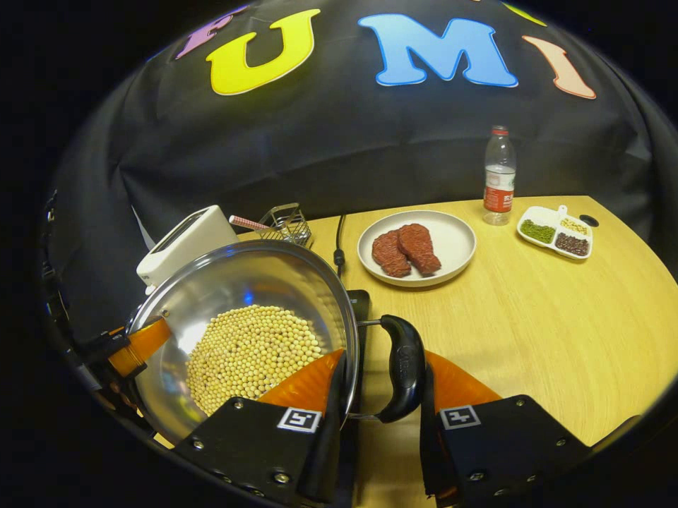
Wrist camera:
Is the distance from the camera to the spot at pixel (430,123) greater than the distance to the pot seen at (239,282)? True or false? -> True
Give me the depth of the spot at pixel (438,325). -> 0.256 metres
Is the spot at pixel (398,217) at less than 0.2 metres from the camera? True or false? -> False
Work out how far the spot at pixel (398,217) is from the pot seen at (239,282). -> 0.336 metres
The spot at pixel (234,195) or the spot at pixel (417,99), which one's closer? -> The spot at pixel (417,99)
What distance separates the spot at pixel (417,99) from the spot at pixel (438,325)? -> 0.502 metres
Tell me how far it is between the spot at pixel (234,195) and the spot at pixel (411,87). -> 0.537 metres
